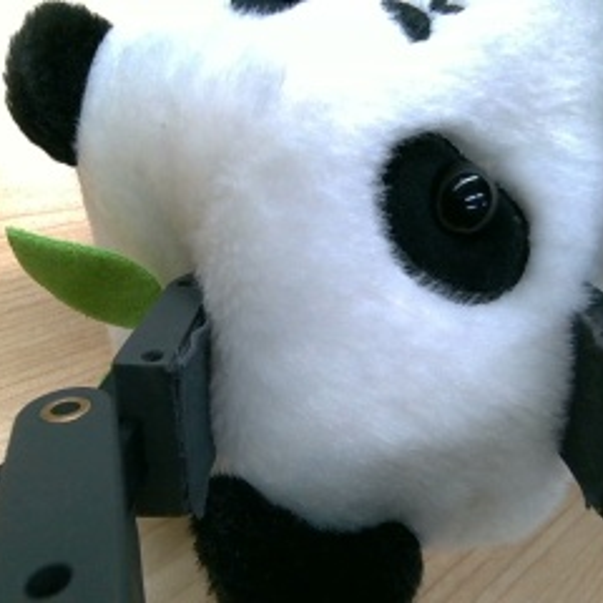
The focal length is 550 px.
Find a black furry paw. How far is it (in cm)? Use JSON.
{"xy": [277, 561], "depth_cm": 7.8}
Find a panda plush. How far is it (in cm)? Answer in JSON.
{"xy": [390, 162], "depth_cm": 7.2}
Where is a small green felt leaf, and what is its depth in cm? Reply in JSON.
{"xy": [86, 275], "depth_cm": 10.2}
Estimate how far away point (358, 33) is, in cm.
7.4
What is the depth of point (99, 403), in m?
0.070
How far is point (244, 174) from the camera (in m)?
0.076
